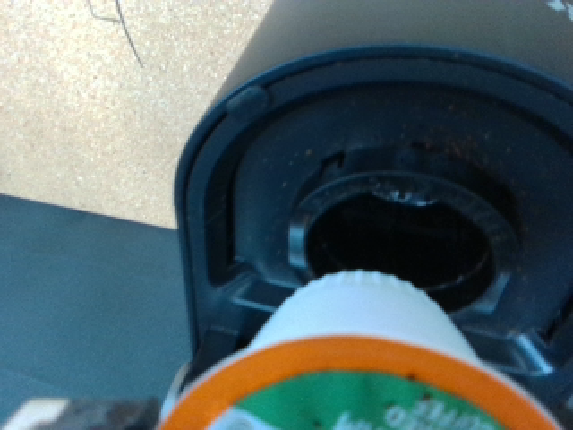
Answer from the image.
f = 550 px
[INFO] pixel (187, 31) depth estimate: 42.3 centimeters
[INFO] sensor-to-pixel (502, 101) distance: 10.4 centimeters
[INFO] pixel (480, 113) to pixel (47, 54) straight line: 44.9 centimeters
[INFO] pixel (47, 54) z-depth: 47.1 centimeters
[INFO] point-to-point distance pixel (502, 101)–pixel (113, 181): 51.1 centimeters
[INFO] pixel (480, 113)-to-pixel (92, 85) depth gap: 36.6 centimeters
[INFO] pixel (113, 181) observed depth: 56.3 centimeters
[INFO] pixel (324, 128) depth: 12.8 centimeters
